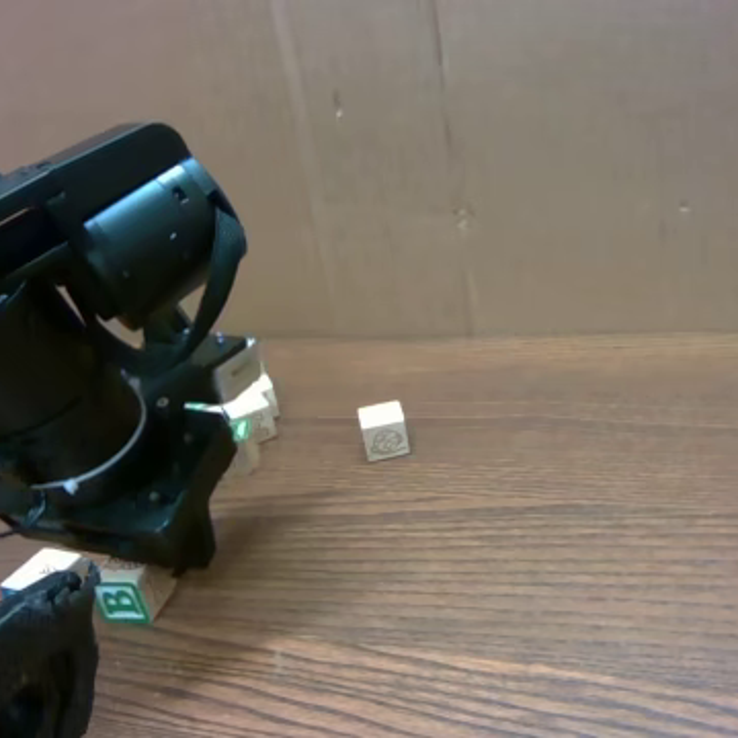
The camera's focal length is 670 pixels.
Q: Looking at the image, is the green-lettered cube at (x=121, y=597) situated on the gripper's left or right?
A: Left.
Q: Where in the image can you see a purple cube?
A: I can't tell, because I don't see any purple cube.
